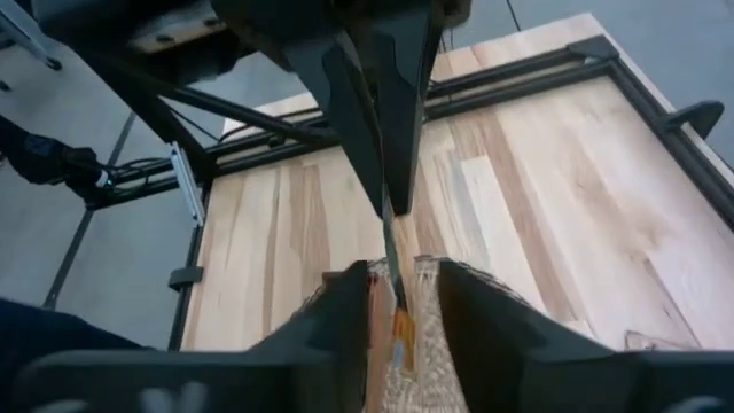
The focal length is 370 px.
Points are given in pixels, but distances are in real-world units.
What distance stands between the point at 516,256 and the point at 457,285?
43.0 cm

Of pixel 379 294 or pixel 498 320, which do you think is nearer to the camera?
pixel 498 320

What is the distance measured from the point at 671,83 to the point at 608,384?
213.8 centimetres

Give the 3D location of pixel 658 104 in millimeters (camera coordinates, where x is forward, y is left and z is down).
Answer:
(527, -417, -150)

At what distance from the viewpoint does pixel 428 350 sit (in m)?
0.441

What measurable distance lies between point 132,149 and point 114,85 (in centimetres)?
219.5

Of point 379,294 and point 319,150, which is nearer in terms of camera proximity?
point 379,294

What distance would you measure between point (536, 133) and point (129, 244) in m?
2.027

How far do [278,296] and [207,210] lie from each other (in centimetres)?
24.8

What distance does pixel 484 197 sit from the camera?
0.539 meters

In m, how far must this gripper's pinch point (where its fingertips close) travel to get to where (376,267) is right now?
0.410

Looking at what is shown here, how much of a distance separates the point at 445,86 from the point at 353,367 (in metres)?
0.660

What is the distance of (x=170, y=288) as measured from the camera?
0.601 metres

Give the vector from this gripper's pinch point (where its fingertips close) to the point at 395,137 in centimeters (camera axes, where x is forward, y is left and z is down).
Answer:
(0.6, 0.2, -4.1)

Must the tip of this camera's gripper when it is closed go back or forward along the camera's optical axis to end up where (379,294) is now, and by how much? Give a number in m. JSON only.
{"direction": "forward", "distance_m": 0.336}

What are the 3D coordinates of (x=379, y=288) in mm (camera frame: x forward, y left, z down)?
(452, -13, 96)

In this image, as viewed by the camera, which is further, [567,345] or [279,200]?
[279,200]

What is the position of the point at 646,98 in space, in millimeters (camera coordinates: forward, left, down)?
(544, -412, -165)

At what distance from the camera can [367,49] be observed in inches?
4.72

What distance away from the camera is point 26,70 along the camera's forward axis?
3.651 metres

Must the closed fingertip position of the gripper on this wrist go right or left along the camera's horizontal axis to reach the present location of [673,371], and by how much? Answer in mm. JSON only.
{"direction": "right", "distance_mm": 19}

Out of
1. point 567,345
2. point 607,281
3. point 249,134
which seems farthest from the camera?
point 249,134

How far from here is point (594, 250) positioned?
1.499 feet

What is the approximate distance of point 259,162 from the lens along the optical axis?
0.699 meters

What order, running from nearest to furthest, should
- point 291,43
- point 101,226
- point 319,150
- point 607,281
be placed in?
1. point 291,43
2. point 607,281
3. point 319,150
4. point 101,226

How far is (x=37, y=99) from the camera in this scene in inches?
126.59

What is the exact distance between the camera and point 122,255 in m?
1.878
